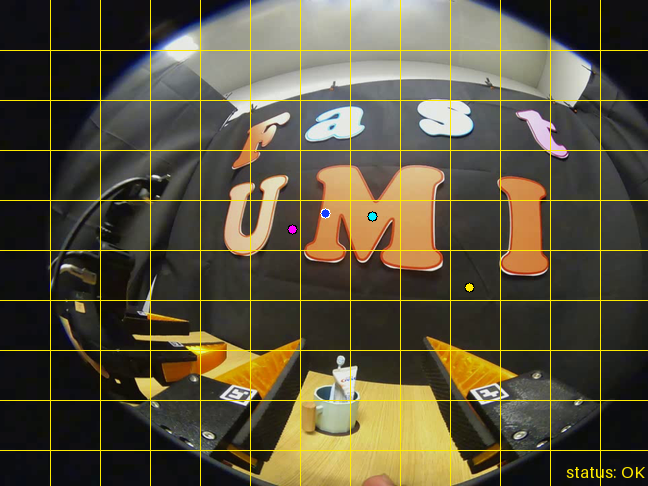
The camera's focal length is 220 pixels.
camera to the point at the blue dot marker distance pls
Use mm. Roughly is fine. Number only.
573
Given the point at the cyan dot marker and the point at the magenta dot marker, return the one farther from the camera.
point at the magenta dot marker
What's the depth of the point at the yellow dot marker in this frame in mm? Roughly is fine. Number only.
393
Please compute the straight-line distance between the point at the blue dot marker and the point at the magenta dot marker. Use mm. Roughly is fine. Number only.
109
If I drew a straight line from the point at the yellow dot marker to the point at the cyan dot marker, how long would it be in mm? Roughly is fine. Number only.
302
